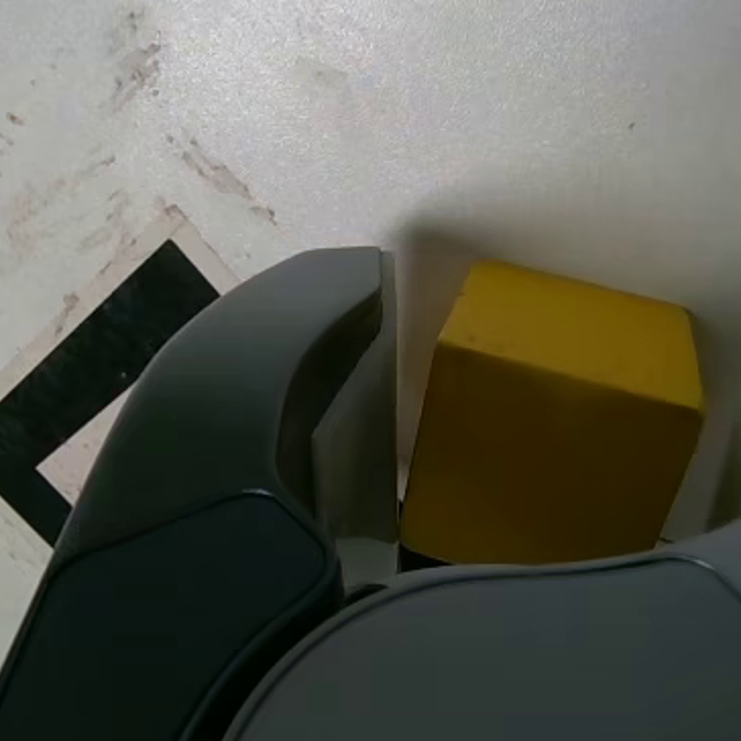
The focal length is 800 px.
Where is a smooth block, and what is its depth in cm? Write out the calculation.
Pixel: (554, 430)
Endpoints: (424, 400), (689, 464)
Size in the image = √((689 − 424)² + (464 − 400)²) = 273 px
True size ≈ 3.8 cm
Distance from the camera = focal length × true size / size in the image = 800 × 3.8 / 273 = 11.1 cm
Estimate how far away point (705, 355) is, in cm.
14.6
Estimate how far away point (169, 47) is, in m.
0.149
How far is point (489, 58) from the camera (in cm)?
13.4
